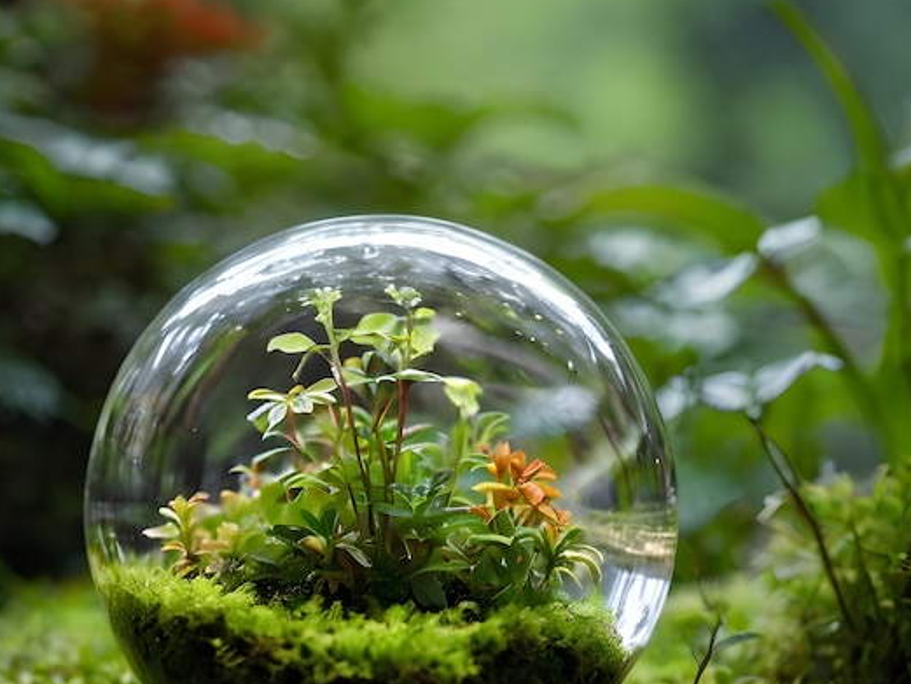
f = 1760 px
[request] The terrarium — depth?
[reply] It's roughly 43.8 cm from the lens.
